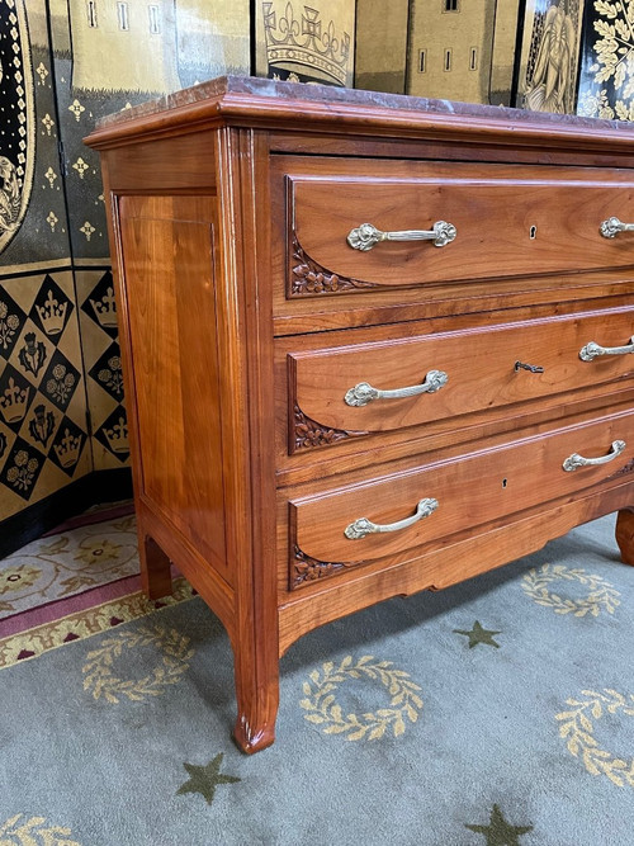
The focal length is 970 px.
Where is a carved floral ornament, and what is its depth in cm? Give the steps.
Location: (318, 277)
Edge pixels: (291, 268), (379, 287)
Size in pixels = sqrt((379 - 291)^2 + (287 - 268)^2) = 90 px
Actual size ≈ 11.8 cm
Distance = focal length * actual size / size in pixels = 970 * 11.8 / 90 = 127.2 cm
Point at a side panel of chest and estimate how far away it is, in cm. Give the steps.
Location: (176, 363)
Edge pixels: (165, 195), (226, 576)
Size in pixels = sqrt((226 - 165)^2 + (576 - 195)^2) = 386 px
Actual size ≈ 57.3 cm
Distance = focal length * actual size / size in pixels = 970 * 57.3 / 386 = 144.0 cm
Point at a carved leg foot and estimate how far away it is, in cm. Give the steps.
Location: (255, 703)
Edge pixels: (255, 656), (255, 751)
Size in pixels = 751 - 656 = 95 px
Actual size ≈ 13.9 cm
Distance = focal length * actual size / size in pixels = 970 * 13.9 / 95 = 141.9 cm
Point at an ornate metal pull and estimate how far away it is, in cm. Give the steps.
Location: (377, 235)
Edge pixels: (348, 239), (457, 232)
Size in pixels = sqrt((457 - 348)^2 + (239 - 232)^2) = 109 px
Actual size ≈ 14.3 cm
Distance = focal length * actual size / size in pixels = 970 * 14.3 / 109 = 127.3 cm
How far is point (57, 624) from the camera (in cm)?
171.0
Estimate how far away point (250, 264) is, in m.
1.204
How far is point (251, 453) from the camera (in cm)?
127.4
